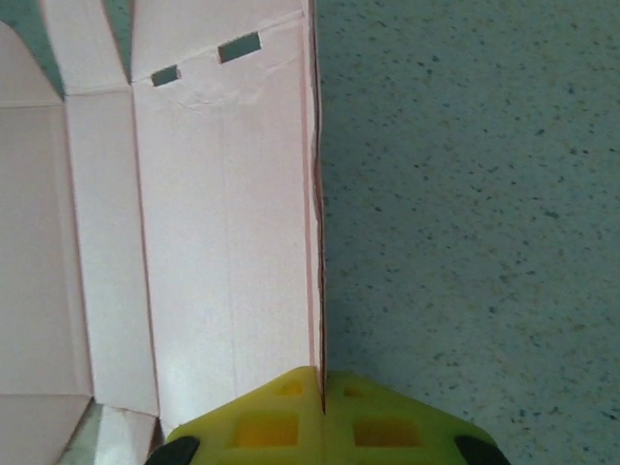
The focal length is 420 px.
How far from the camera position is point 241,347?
13.9 centimetres

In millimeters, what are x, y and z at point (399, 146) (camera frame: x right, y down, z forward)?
(50, -48, 228)

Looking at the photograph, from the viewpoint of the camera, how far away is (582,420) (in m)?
0.196

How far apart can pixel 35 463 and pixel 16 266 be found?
0.319 ft

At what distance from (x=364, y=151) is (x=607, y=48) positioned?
6.09 inches

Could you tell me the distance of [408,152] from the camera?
227mm

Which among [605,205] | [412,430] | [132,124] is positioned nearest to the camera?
[412,430]

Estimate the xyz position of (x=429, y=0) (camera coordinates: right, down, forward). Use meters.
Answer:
(0.071, -0.139, 0.246)

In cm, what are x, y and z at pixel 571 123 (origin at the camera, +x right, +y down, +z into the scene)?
(14.6, -6.1, 22.6)

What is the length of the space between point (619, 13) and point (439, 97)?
0.394 ft

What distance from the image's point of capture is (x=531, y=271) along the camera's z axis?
21.1 cm

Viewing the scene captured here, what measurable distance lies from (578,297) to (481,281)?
0.164 ft

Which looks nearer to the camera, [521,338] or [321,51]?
[521,338]

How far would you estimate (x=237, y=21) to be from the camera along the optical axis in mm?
128

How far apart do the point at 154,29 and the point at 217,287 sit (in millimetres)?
98

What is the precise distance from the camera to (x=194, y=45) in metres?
0.142

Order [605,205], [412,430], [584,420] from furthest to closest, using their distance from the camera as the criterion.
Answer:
[605,205] > [584,420] > [412,430]

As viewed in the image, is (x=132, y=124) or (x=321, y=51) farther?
(x=321, y=51)

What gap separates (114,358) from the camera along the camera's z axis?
0.194 m

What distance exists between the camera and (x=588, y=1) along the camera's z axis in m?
0.240

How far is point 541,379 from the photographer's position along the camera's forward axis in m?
0.200

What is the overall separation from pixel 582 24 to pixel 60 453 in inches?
14.46

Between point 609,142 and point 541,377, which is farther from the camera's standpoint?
point 609,142
